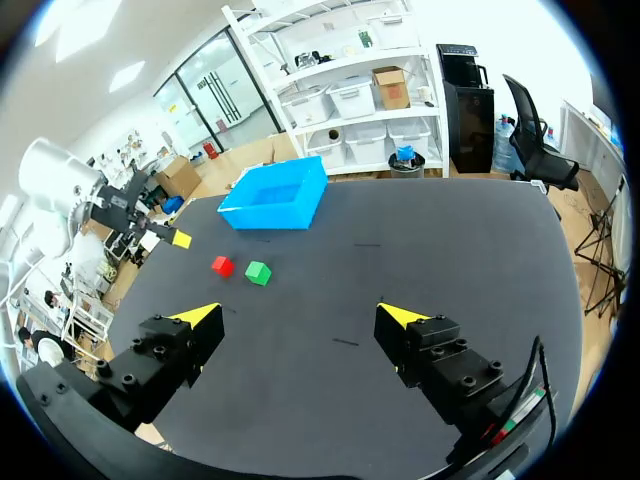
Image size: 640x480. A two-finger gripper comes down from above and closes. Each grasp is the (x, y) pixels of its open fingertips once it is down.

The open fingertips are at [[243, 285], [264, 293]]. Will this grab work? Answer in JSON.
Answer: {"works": false, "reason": "misses"}

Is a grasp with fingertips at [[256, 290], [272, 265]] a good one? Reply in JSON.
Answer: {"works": true}

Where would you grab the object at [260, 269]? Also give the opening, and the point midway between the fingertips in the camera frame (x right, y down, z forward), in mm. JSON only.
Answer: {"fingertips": [[251, 286], [269, 264]], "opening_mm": 52, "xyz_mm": [-86, 76, 372]}

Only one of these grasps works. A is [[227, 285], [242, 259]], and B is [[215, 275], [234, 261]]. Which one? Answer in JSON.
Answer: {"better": "B", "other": "misses"}

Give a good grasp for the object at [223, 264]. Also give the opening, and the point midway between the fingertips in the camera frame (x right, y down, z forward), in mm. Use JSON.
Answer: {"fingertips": [[213, 282], [236, 254]], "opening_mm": 78, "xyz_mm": [-177, 73, 423]}

